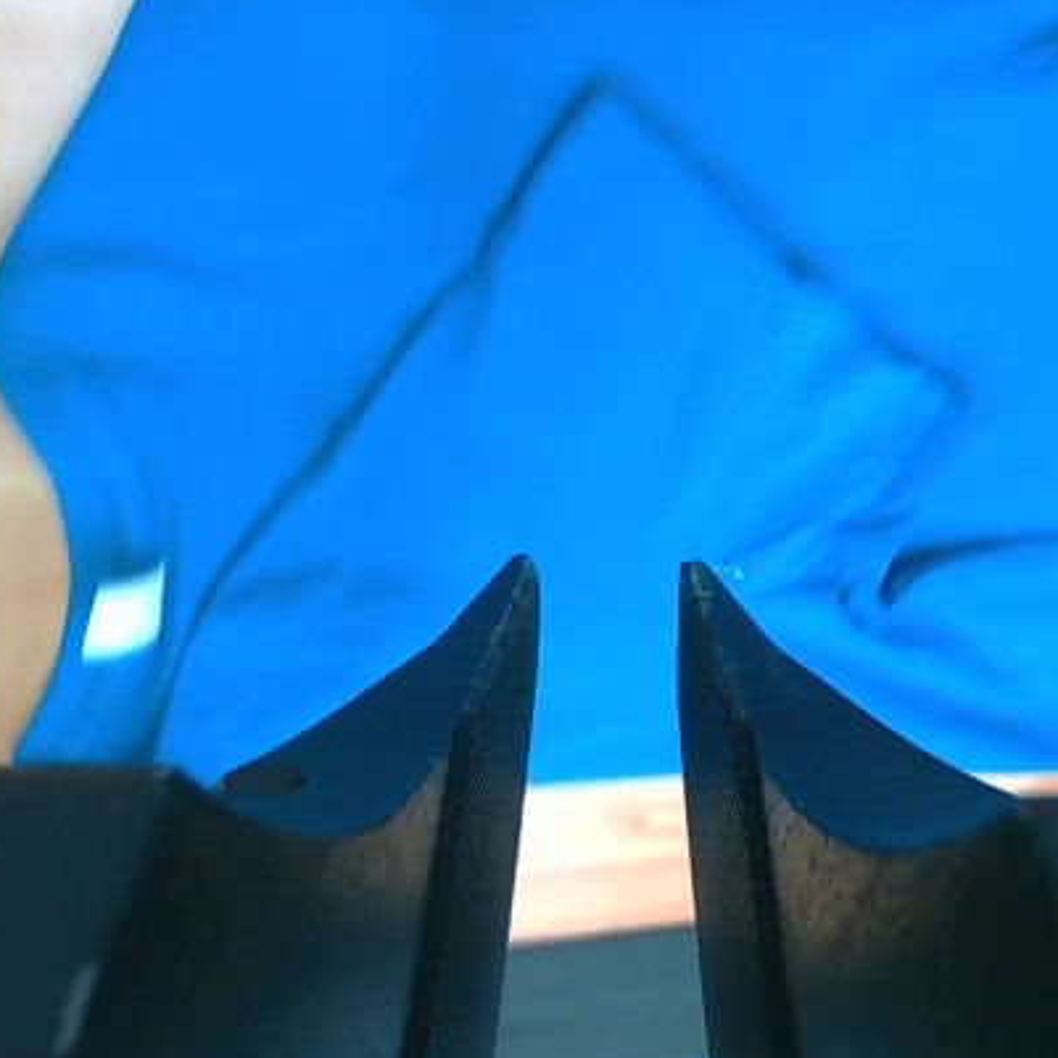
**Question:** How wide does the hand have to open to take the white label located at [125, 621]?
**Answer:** 1.9 centimetres wide.

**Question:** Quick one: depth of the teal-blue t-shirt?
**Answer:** It's 27.8 centimetres away.

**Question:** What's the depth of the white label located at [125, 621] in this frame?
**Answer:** Roughly 29.7 centimetres from the viewpoint.

